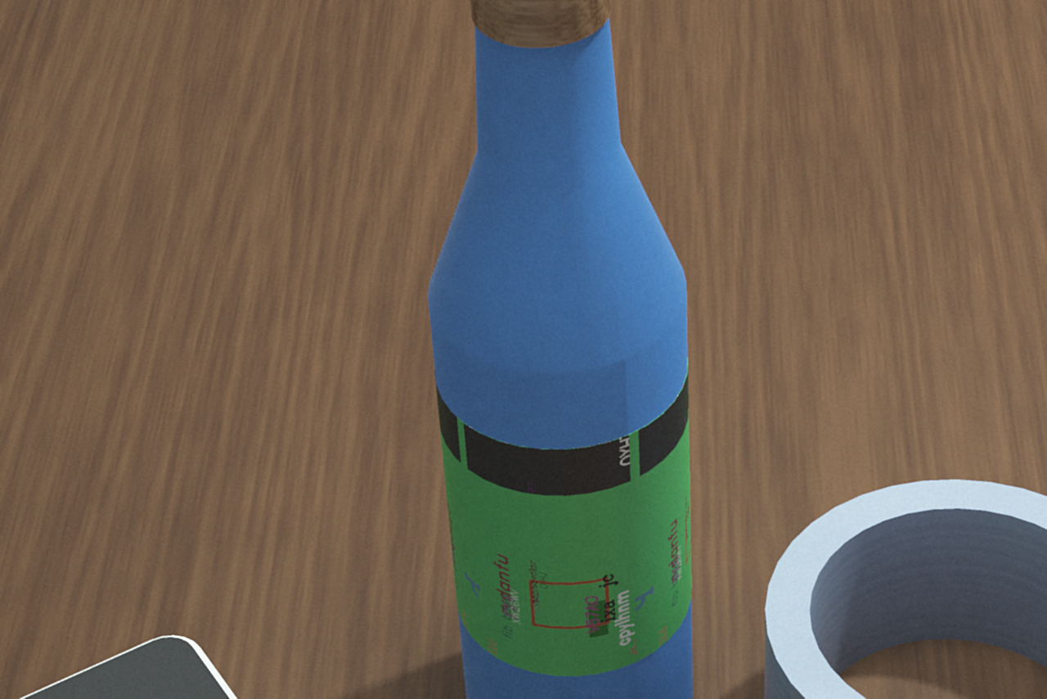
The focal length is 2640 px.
Input: Q: distance between pixel (688, 547) and pixel (962, 481), in millimeters?
Output: 81 millimeters
Input: Okay, pixel (613, 525) versus pixel (1007, 450): which one's closer to the camera?
Output: Pixel (613, 525)
Input: closer one? pixel (688, 547) / pixel (179, 183)
Output: Pixel (688, 547)
Input: Can you tell if pixel (962, 481) is closer to the camera than pixel (487, 122)?
Output: No
Input: Checking: how far is pixel (833, 432) from my camera right now, in millimeters?
Output: 774 millimeters
Input: What's the straight distance from pixel (179, 183) over to pixel (613, 525), in millimeters?
Output: 316 millimeters
Input: How far are pixel (487, 122) and pixel (833, 432) from each other, in millimeters?
Output: 238 millimeters
